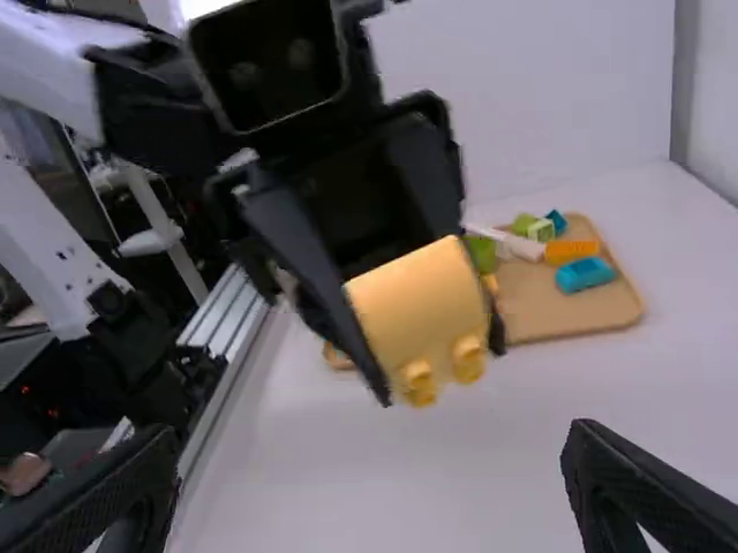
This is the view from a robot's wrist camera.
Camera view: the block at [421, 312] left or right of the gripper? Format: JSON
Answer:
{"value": "right"}
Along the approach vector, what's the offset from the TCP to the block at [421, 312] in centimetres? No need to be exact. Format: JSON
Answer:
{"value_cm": 3}
